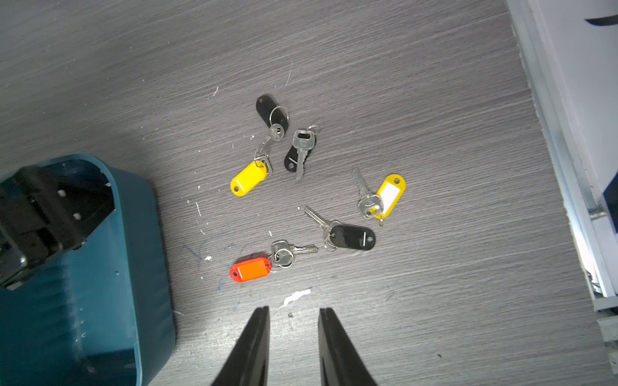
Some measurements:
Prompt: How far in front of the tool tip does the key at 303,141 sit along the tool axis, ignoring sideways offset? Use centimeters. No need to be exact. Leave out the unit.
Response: 18

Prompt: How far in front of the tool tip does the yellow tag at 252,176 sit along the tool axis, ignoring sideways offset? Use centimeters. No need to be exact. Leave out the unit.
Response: 17

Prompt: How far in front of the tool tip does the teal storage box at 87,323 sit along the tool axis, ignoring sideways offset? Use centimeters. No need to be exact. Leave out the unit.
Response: 11

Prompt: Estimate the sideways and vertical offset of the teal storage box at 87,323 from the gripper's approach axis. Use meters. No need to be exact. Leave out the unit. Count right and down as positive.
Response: -0.27, 0.17

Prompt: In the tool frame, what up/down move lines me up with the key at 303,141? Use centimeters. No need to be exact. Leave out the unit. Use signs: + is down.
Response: -3

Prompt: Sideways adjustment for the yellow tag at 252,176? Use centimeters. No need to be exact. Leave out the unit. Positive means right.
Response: -6

